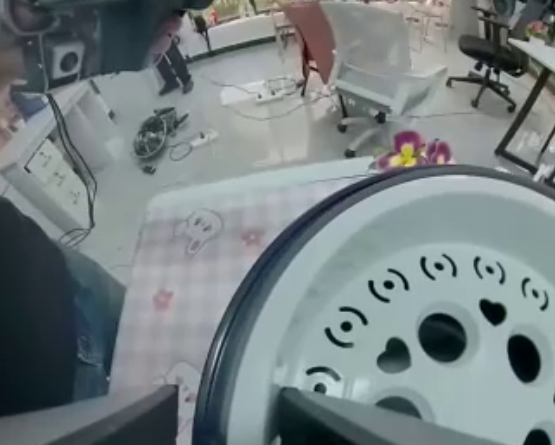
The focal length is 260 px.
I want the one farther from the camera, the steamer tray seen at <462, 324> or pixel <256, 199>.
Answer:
pixel <256, 199>
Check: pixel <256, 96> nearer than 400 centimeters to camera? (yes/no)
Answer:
yes
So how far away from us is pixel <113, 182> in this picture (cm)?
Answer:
191.9 centimeters
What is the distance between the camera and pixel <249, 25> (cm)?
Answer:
310.5 centimeters
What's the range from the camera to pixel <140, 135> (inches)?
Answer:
84.3 inches
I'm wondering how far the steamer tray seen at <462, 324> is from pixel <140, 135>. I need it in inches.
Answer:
100.5 inches
